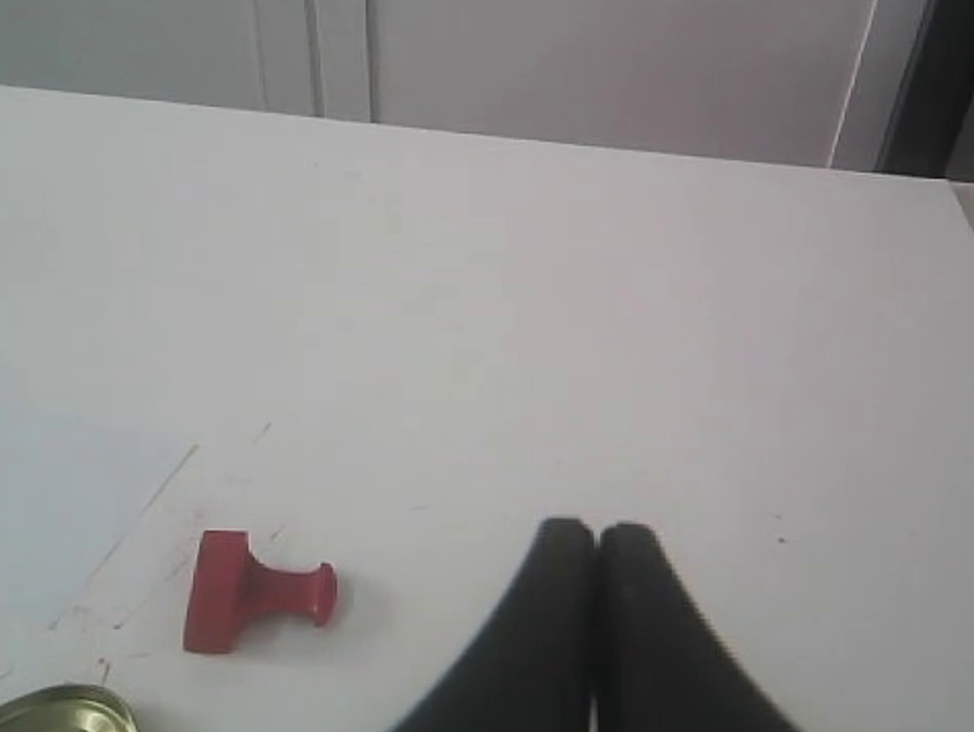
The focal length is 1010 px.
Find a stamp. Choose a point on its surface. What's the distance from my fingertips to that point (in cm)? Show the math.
Where the fingertips would meet: pixel (592, 592), depth ~ 12.0 cm
Stamp: pixel (253, 593), depth ~ 39.6 cm
Ahead = object depth - fingertip depth = 39.6 - 12.0 = 27.6 cm
Right of the fingertips ~ -13.3 cm
Down from the fingertips ~ 7.3 cm
Distance = sqrt(ahead**2 + right**2 + down**2) = sqrt(27.6**2 + (-13.3)**2 + 7.3**2) = 31.5 cm
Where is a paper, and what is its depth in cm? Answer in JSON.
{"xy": [25, 492], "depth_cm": 44.2}
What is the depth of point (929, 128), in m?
0.921
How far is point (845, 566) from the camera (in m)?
0.451
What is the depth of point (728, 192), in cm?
69.3
